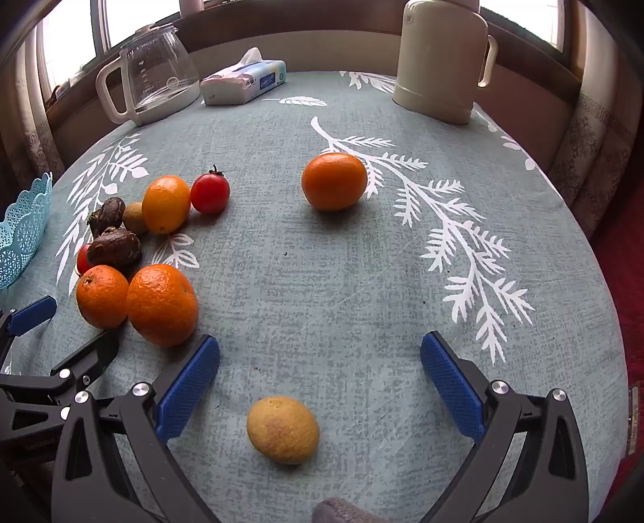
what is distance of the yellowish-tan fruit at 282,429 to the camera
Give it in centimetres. 7 centimetres
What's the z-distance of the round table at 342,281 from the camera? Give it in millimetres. 130 millimetres
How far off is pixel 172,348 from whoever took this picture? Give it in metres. 0.11 metres
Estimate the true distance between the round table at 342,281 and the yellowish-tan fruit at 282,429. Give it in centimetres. 8 centimetres
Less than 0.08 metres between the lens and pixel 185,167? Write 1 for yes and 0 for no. 0
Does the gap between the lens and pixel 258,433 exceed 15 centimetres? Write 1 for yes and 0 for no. 0
